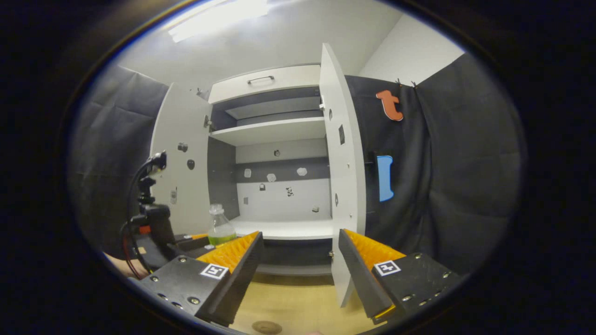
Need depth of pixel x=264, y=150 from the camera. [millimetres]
756 mm.
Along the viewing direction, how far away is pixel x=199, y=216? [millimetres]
420 mm.
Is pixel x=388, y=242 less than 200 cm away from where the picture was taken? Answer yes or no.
Yes.
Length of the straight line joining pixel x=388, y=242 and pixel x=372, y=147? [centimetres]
73 cm.
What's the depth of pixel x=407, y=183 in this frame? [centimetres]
77 cm.
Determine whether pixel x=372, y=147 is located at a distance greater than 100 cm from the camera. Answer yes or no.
No.
